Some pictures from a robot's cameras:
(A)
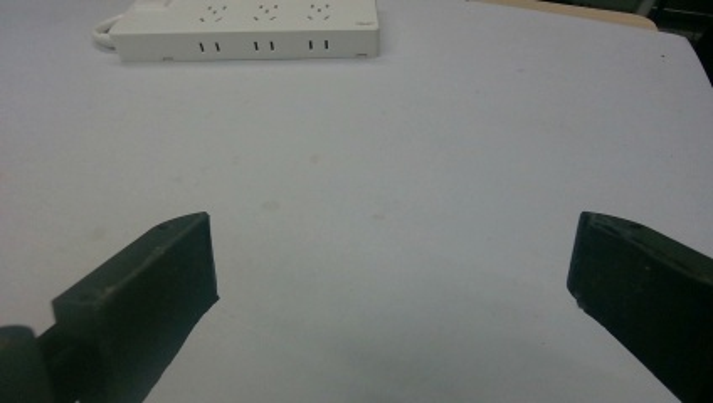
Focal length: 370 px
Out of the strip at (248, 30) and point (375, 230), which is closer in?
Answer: point (375, 230)
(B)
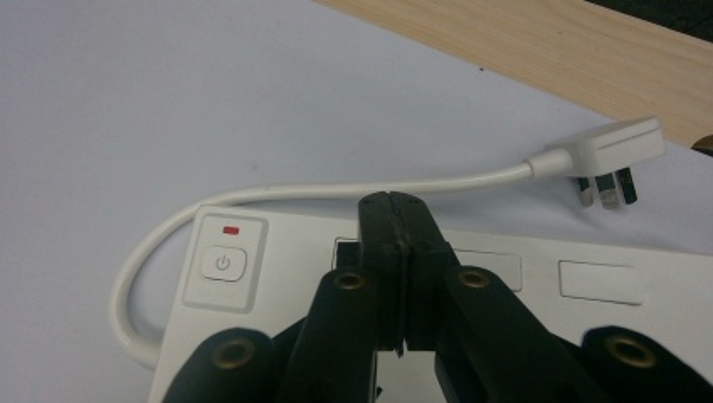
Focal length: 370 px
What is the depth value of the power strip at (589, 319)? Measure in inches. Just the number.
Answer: 5.3
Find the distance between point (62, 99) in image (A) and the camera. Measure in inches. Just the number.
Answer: 10.4
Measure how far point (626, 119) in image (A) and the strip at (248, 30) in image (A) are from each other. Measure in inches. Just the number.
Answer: 11.1
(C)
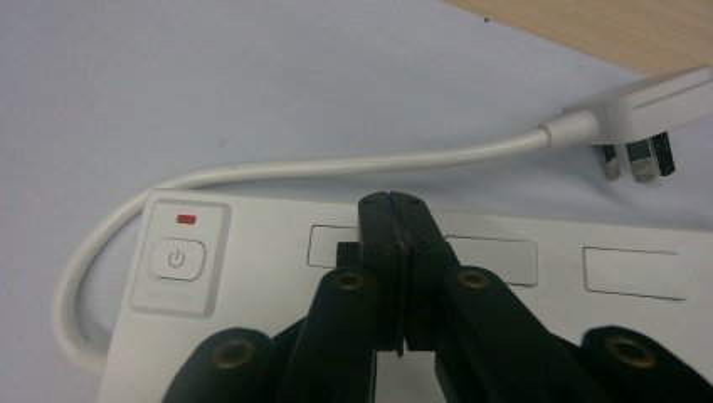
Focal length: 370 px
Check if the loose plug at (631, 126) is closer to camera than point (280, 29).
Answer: yes
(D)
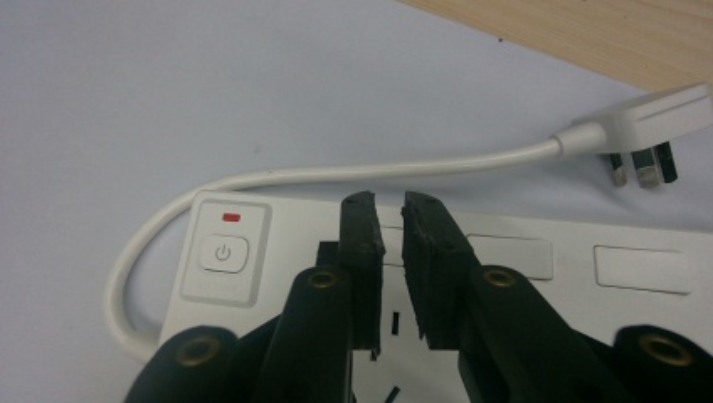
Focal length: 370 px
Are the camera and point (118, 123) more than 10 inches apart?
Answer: no
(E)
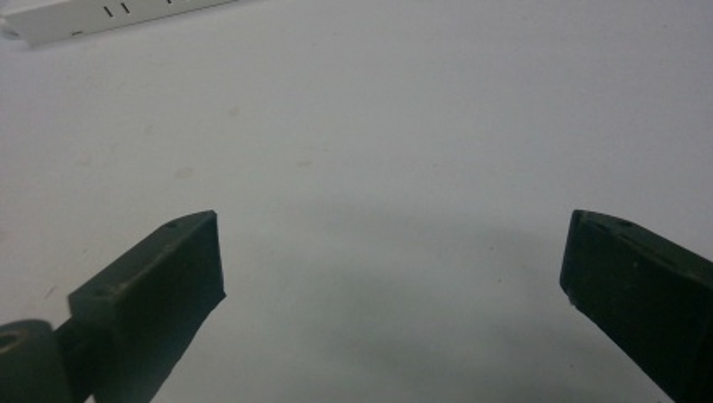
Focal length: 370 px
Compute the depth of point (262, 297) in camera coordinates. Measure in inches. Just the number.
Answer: 5.2
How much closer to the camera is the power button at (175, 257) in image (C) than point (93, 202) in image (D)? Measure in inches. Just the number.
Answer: 2.1
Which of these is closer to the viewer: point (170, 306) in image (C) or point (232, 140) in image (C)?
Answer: point (170, 306) in image (C)
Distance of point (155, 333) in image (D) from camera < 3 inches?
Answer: no
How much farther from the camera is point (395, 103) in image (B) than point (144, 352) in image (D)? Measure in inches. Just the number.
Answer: 2.2
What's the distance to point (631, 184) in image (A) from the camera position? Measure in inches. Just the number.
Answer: 8.2
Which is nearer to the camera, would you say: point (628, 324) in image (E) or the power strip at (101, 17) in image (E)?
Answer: point (628, 324) in image (E)
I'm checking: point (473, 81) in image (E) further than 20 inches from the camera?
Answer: no
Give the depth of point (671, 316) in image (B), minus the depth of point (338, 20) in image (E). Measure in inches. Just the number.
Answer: -3.7
